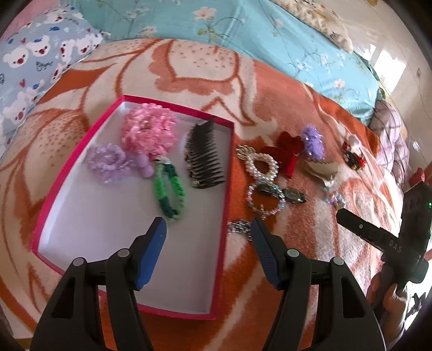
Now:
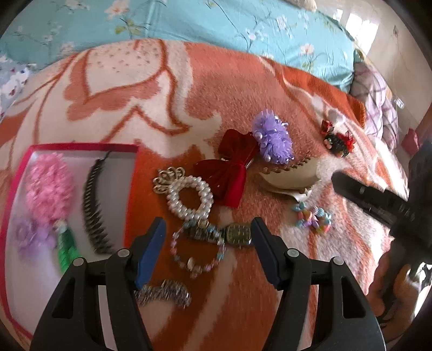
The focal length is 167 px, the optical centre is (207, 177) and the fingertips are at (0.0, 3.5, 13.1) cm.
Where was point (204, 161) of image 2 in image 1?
[268, 147]
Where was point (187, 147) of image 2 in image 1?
[255, 136]
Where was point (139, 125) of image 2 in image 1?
[222, 111]
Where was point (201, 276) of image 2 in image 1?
[268, 217]
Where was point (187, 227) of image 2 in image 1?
[260, 184]
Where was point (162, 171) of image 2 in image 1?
[241, 146]
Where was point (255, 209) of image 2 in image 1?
[300, 183]
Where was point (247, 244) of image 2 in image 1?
[298, 200]
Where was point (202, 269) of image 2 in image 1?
[269, 213]
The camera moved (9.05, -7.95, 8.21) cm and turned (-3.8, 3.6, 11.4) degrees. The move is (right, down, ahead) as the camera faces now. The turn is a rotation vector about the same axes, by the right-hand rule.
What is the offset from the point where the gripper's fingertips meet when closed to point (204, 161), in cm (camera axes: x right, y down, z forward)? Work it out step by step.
Same point in image 1: (268, 147)
Lens distortion: too large to triangulate
Estimated depth ~ 23.1 cm
Right of the camera = (x - centre x) * depth / focal length = (204 - 207) * 23.1 / 167 = -0.4 cm
Down from the camera = (y - centre y) * depth / focal length = (161 - 177) * 23.1 / 167 = -2.2 cm
From the fingertips = (right, down, depth) - fingertips = (-0.4, -2.2, 23.1) - (0.0, 3.5, 13.1) = (-0.4, -5.7, 10.0) cm
Between the fingers? no
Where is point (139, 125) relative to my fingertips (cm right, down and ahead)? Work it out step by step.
Same point in image 1: (222, 111)
Lens distortion: too large to triangulate
Estimated depth ~ 24.5 cm
Right of the camera ~ -11.1 cm
Down from the camera ~ -8.4 cm
From the fingertips = (right, down, depth) - fingertips = (-11.1, -8.4, 24.5) - (0.0, 3.5, 13.1) = (-11.1, -11.9, 11.4) cm
Between the fingers? no
